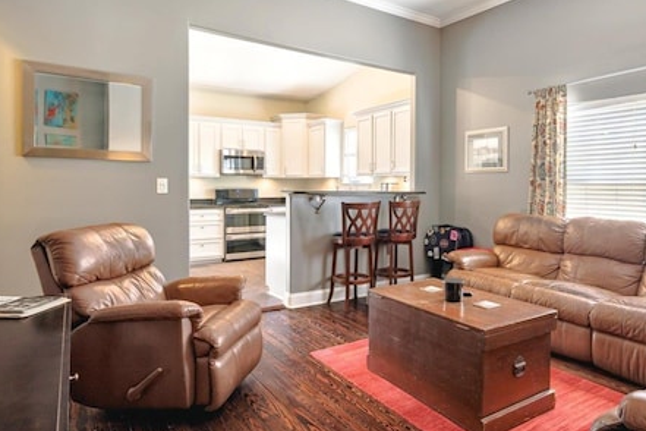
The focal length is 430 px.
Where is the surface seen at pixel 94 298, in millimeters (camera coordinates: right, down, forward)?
(-1207, 435, 2498)

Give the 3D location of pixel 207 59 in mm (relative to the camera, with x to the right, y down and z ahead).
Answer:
(-1693, -2327, 6536)

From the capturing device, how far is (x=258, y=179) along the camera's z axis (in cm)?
843

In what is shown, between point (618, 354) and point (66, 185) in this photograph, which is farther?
point (66, 185)

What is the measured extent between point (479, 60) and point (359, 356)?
3.63m

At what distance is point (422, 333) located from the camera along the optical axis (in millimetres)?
2474

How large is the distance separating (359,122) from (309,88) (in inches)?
62.0

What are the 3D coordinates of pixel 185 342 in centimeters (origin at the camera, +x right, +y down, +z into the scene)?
(-67, 63, 229)

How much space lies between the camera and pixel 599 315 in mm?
2744

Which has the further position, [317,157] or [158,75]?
[317,157]

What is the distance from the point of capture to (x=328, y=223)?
15.4 ft

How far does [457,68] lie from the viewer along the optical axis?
5.12 metres

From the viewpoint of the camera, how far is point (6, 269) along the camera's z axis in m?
3.25

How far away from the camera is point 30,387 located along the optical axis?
1.17 metres

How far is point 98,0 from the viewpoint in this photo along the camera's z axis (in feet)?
11.2

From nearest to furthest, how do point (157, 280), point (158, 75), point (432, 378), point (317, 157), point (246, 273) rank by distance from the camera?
1. point (432, 378)
2. point (157, 280)
3. point (158, 75)
4. point (246, 273)
5. point (317, 157)

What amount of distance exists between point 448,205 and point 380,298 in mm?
2853

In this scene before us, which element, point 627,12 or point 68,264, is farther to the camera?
point 627,12

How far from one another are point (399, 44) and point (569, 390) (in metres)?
3.99

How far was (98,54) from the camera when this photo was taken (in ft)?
11.3

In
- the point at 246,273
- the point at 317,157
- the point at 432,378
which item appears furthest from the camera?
the point at 317,157

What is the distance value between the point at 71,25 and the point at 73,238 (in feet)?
5.83

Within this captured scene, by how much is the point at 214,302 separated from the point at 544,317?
6.63 feet
